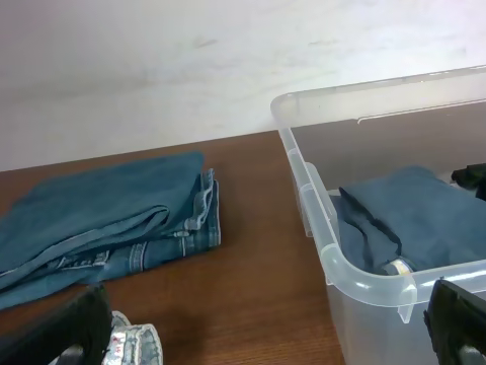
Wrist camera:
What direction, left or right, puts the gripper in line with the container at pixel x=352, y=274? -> Right.
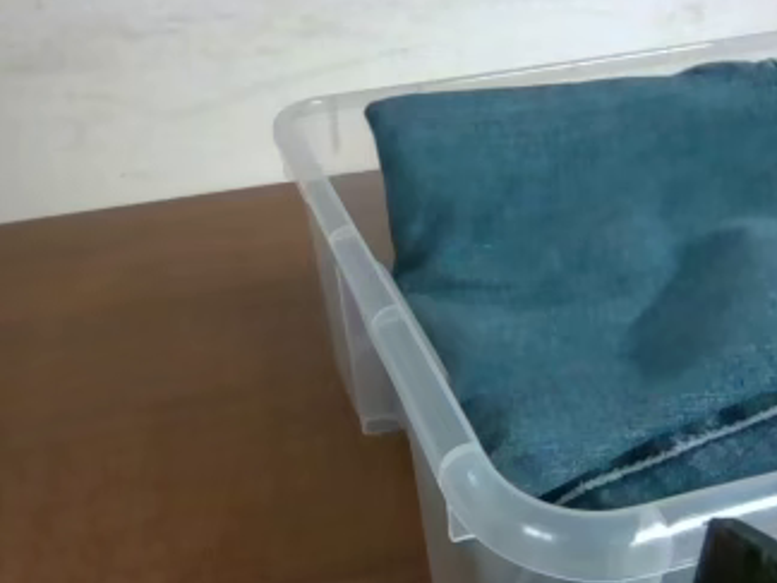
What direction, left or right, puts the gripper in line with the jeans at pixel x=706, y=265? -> Right.
